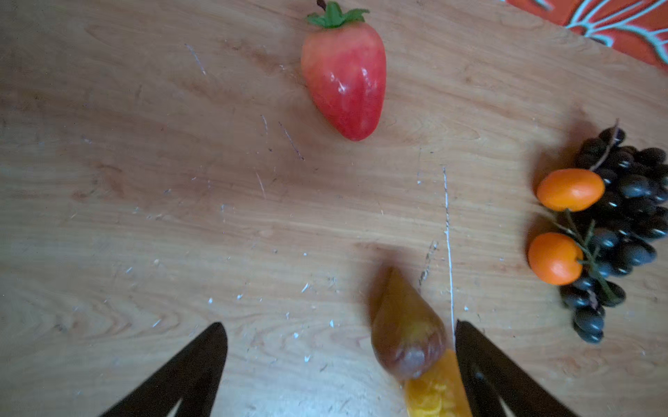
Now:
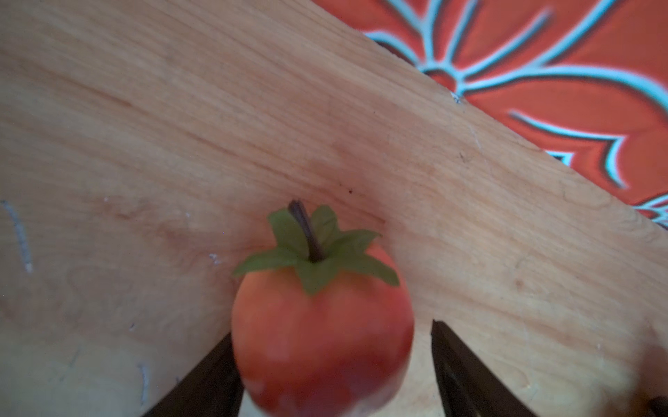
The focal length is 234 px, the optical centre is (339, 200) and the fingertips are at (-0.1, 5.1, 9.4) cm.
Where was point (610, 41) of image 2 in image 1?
out of view
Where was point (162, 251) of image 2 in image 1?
[256, 64]
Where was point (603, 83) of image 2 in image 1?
out of view
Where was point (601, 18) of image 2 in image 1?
out of view
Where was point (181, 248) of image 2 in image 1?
[265, 63]
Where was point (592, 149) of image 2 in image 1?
out of view
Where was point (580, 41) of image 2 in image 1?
out of view
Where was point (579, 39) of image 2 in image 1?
out of view
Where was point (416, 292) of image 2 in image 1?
[397, 84]
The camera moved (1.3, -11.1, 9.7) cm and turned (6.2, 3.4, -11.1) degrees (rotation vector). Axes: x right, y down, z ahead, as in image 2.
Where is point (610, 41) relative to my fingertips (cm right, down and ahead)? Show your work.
Same point in image 1: out of view, so can't triangulate
Estimated depth ≈ 11.0 cm
Right of the camera ≈ 12.8 cm
Down from the camera ≈ -7.0 cm
From the fingertips = (right, down, depth) - fingertips = (12.8, -7.0, 11.0) - (-0.1, 5.1, 9.4) = (12.9, -12.1, 1.6) cm
Between the fingers? no
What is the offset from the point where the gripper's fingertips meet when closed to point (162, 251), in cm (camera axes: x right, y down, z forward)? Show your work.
Same point in image 1: (256, 64)
Lens distortion: small, but non-square pixels can throw off triangulation
Estimated depth ≈ 9.4 cm
Right of the camera = (x - centre x) * depth / focal length = (162 - 339) * 9.4 / 234 = -7.1 cm
Down from the camera = (y - centre y) * depth / focal length = (251 - 200) * 9.4 / 234 = 2.0 cm
From the fingertips = (right, down, depth) - fingertips = (-7.1, 2.0, 9.4) - (-0.1, 5.1, 9.4) = (-7.0, -3.1, 0.0) cm
Between the fingers? no
